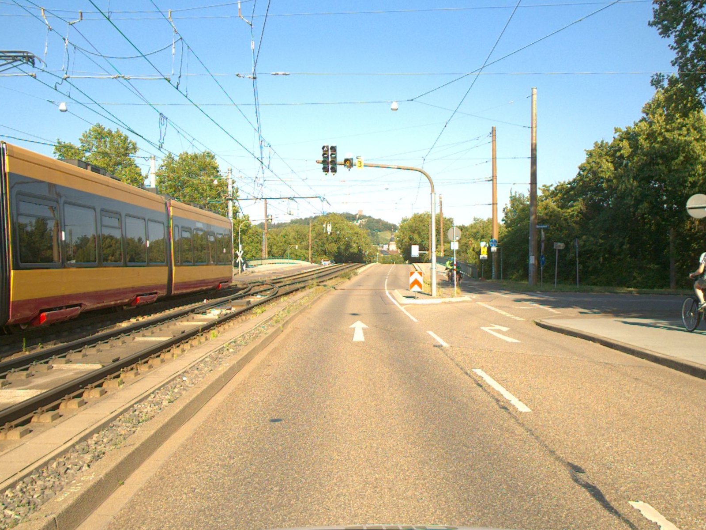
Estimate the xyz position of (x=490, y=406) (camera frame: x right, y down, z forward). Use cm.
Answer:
(149, 146, 771)

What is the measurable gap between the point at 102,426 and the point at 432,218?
2533 centimetres

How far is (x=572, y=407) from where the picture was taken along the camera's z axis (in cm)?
764

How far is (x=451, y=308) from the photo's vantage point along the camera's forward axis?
25.1 m

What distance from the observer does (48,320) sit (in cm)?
1394

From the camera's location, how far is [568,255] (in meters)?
47.2

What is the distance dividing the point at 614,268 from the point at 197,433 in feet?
149

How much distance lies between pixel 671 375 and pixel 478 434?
15.5ft

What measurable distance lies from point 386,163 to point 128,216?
46.4 feet

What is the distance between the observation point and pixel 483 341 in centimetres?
1405

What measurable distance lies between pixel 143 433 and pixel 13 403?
9.48 ft

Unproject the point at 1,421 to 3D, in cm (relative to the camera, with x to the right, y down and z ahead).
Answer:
(-312, 132, 638)

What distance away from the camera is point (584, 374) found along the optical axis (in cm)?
990

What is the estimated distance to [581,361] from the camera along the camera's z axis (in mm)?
11175

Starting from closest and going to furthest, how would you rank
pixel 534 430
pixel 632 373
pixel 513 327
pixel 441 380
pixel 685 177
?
pixel 534 430 → pixel 441 380 → pixel 632 373 → pixel 513 327 → pixel 685 177

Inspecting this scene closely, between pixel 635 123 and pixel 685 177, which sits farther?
pixel 635 123

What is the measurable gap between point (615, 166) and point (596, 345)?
36623 mm

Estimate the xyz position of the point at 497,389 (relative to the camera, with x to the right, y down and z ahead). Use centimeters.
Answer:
(179, 146, 879)

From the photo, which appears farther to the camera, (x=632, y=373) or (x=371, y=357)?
(x=371, y=357)

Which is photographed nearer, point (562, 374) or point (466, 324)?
point (562, 374)

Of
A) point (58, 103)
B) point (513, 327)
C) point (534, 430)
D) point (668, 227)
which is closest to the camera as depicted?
point (534, 430)

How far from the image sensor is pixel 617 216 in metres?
45.9

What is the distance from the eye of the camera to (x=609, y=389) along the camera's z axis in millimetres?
8769
